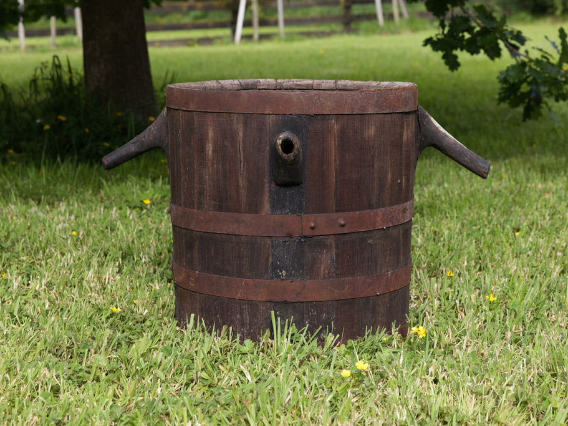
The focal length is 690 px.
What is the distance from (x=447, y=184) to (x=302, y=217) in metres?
2.65

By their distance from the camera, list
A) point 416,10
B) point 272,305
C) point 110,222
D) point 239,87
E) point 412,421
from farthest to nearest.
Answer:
point 416,10 > point 110,222 > point 239,87 > point 272,305 > point 412,421

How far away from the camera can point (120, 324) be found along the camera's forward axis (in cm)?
280

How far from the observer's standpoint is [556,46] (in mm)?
4965

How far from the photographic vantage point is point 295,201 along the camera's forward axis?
8.15 ft

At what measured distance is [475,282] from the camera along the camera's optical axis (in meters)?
3.22

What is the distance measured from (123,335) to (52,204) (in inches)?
81.4

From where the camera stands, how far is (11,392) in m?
2.28

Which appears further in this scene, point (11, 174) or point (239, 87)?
point (11, 174)

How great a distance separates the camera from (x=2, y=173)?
4.94 metres

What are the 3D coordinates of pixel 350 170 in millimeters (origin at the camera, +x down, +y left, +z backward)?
(-155, -242, -2502)

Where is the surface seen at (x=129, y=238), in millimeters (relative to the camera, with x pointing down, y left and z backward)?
(139, 840, -3754)

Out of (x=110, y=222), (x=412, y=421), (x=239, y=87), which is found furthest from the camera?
(x=110, y=222)

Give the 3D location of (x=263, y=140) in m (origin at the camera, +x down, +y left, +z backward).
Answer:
(-0.26, 0.07, -2.46)

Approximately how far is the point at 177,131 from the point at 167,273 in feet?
3.12

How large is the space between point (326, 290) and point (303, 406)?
0.48m

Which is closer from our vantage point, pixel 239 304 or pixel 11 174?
pixel 239 304

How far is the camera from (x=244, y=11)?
1811cm

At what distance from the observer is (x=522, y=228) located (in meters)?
3.98

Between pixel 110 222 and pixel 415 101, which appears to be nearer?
pixel 415 101

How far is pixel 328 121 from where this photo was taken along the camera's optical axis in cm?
245

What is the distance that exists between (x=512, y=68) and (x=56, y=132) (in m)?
3.63

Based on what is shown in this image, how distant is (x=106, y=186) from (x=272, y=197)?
2535mm
